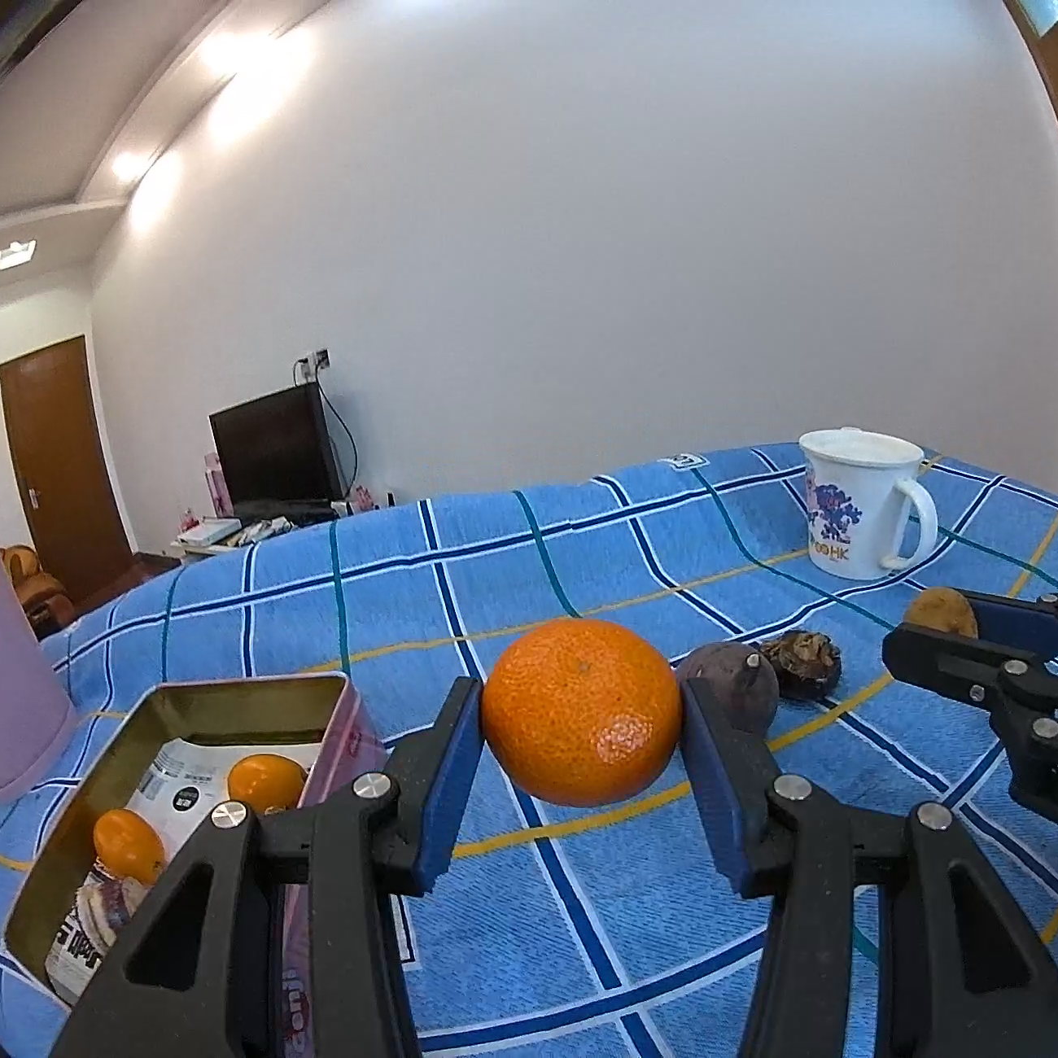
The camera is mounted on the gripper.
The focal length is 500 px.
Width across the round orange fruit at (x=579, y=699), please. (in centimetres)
Approx. 4.5 centimetres.

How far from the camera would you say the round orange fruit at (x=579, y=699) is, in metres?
Approx. 0.100 metres.

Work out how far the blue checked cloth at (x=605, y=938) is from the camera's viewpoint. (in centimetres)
Approx. 13.3 centimetres.

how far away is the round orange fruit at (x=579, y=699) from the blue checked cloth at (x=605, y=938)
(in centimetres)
Approx. 10.4 centimetres.

